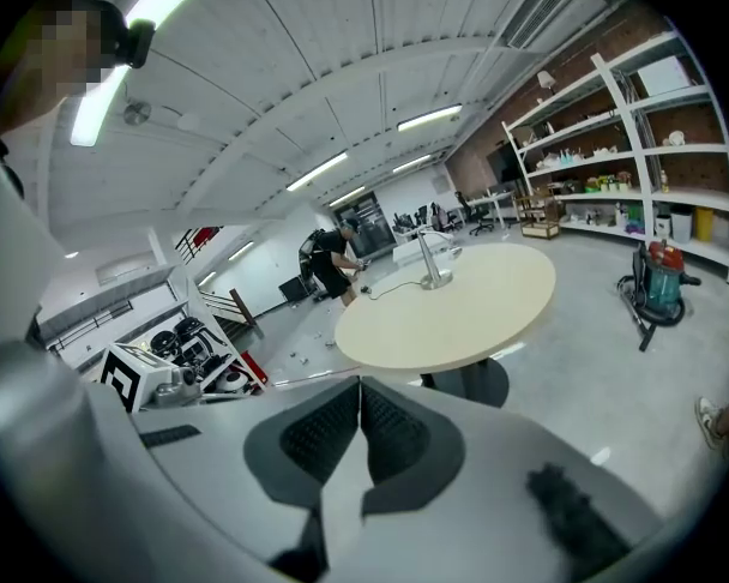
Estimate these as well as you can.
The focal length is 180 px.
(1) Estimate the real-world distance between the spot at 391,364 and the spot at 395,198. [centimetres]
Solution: Approx. 565.9 cm
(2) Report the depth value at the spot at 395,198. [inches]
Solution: Approx. 202.7 in
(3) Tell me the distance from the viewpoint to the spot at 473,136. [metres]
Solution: Approx. 3.552 m
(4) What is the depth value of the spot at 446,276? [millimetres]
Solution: Approx. 741 mm
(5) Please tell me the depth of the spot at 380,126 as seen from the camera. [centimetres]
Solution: Approx. 272.9 cm
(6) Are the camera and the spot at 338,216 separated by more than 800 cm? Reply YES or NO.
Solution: NO
